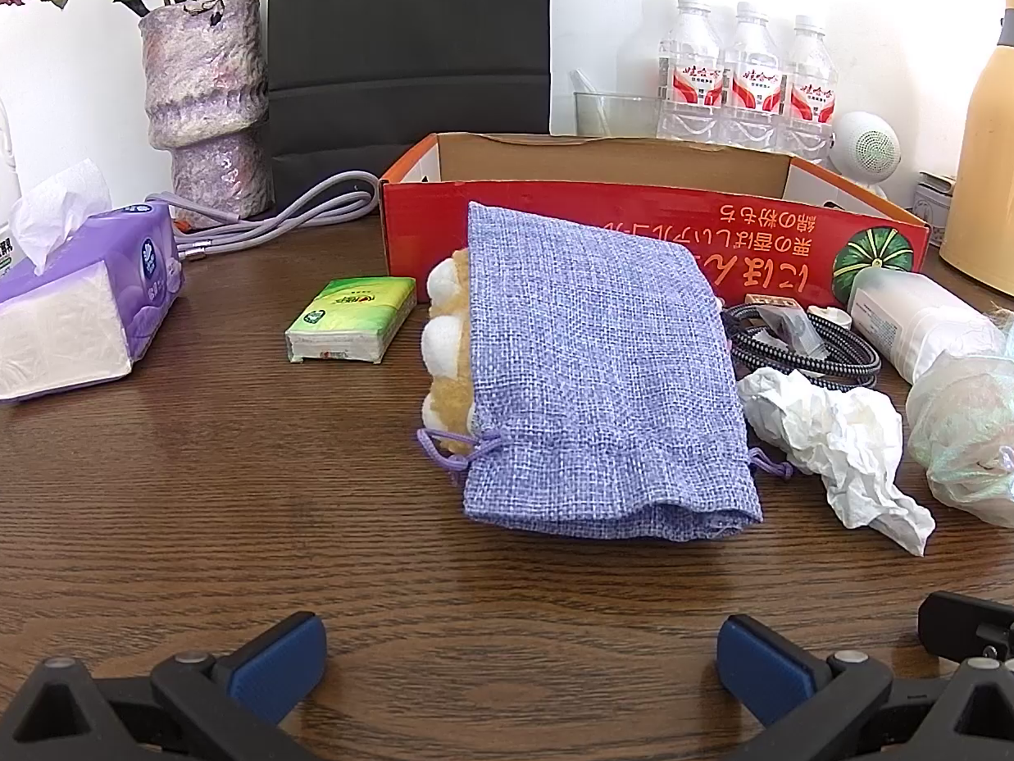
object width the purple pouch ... 10.1 cm
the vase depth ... 43.0 cm
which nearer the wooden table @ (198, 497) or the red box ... the wooden table
